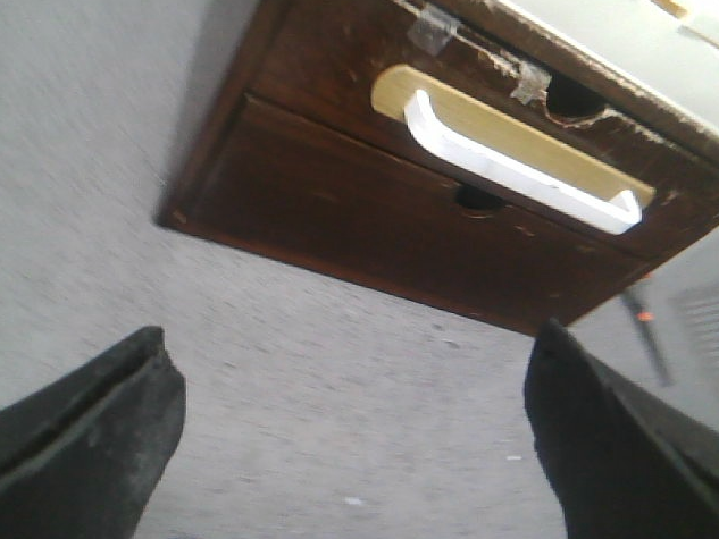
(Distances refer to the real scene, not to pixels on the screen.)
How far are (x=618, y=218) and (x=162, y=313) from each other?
0.864ft

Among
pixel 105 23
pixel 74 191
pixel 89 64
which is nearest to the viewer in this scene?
pixel 74 191

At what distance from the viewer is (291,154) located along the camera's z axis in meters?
0.305

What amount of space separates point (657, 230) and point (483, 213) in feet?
0.413

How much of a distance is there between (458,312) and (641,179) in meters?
0.164

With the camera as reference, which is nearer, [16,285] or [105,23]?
[16,285]

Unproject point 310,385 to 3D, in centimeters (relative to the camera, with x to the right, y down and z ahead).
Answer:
(-2.9, 6.9, 33.4)

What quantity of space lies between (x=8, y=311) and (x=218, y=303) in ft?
0.345

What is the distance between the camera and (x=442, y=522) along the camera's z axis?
0.330 metres

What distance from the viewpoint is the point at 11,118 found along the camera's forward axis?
13.18 inches

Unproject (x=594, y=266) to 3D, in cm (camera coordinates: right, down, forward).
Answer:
(17.0, -0.3, 40.6)

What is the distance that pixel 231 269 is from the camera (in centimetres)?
35.3

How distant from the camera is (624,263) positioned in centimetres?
40.7

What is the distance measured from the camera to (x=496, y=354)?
1.451 ft

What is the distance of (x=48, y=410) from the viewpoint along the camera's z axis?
0.248ft

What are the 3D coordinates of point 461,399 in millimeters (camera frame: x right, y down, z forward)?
(71, 91, 393)

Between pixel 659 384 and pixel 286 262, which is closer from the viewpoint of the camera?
pixel 286 262

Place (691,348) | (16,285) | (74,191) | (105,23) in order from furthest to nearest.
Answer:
(691,348) > (105,23) > (74,191) > (16,285)

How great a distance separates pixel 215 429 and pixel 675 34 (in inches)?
11.94

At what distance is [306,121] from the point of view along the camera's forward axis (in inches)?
11.38

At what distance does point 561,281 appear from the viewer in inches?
16.41

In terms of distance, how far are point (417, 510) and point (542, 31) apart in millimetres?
264
